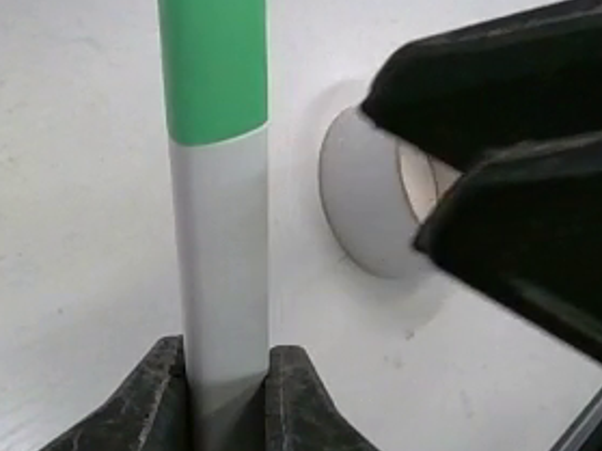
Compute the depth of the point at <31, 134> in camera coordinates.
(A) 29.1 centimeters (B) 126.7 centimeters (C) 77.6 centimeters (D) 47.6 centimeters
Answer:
(A)
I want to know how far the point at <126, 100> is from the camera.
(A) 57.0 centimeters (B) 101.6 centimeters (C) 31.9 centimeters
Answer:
(C)
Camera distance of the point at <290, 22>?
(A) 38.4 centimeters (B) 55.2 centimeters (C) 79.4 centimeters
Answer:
(A)
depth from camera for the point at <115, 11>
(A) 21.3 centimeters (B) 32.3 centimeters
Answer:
(B)
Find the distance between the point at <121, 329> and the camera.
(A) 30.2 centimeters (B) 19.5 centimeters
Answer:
(A)
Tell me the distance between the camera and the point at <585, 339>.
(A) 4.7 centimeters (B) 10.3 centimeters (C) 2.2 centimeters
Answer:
(B)
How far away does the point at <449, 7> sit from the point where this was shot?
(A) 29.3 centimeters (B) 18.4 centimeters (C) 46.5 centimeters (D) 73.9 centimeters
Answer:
(C)
